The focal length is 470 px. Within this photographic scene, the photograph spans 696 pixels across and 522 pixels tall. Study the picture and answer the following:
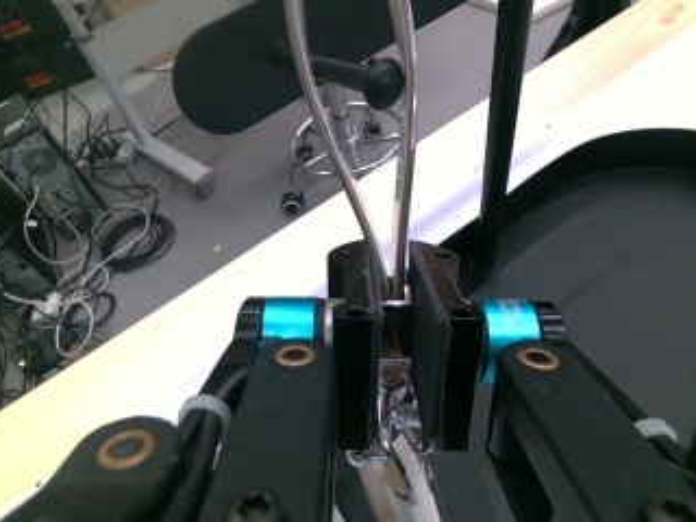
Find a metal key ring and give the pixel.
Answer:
(377,131)

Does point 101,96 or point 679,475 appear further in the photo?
point 101,96

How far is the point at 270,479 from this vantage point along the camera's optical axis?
4.8 cm

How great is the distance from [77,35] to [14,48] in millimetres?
1069

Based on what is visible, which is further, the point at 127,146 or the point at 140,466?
the point at 127,146

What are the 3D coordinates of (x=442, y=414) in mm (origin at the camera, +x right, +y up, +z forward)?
(17, -27, 83)

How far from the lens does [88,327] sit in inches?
48.30

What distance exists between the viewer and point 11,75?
6.944 ft

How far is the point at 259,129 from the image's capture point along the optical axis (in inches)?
66.85

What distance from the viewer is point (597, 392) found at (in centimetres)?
6.1

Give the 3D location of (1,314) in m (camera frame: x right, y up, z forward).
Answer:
(-0.957, -0.147, 1.283)

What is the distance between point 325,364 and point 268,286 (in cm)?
26.1

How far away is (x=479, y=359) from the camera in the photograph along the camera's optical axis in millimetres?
78

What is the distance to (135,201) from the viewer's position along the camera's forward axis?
1560 millimetres

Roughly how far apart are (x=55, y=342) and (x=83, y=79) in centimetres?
161.8

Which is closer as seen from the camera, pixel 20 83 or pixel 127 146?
pixel 127 146

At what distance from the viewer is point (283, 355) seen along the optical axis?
6.9cm

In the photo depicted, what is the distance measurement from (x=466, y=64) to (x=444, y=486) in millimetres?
1761
